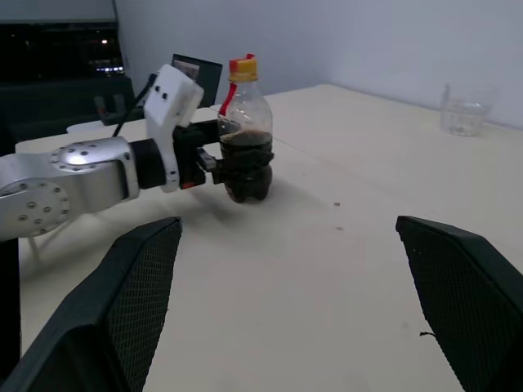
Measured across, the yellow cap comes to 28 millimetres.
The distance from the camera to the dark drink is 374 millimetres.
